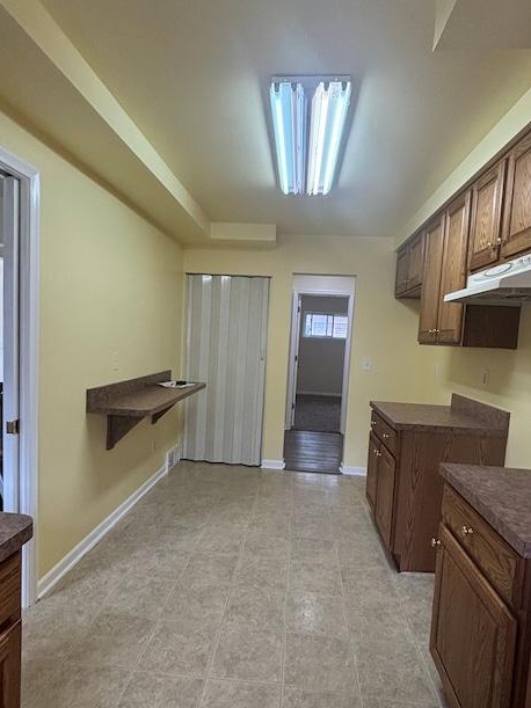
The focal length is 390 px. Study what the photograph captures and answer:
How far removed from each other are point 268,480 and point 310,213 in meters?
2.51

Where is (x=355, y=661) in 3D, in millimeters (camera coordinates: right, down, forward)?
(394, 1354, 1665)

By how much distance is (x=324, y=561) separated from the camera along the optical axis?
96.0 inches

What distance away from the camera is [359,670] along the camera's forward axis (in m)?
1.61

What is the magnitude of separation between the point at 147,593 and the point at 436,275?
8.66 ft

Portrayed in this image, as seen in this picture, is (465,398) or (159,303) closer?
(465,398)

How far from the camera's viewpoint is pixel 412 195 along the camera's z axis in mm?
2873

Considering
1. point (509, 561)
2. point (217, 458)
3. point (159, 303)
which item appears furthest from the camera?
point (217, 458)

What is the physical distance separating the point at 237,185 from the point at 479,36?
1.90 metres

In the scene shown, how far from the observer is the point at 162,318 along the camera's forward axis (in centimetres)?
359

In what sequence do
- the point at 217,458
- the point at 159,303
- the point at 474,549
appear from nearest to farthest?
the point at 474,549 < the point at 159,303 < the point at 217,458

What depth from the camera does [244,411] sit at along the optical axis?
4.19 m

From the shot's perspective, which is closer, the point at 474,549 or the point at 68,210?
the point at 474,549

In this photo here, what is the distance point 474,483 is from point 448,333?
4.14 feet

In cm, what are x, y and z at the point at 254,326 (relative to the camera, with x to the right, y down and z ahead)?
(-12, -28, 413)

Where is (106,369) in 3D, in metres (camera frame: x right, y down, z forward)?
(-1.06, 0.11, 2.59)

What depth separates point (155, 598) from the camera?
6.58 ft

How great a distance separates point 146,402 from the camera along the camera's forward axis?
8.65 ft

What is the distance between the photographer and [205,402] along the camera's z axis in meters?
4.23

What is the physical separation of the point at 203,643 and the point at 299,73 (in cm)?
251

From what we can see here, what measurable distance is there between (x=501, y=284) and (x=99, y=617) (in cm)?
236

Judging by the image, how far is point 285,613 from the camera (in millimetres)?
1942

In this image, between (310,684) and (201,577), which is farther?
(201,577)
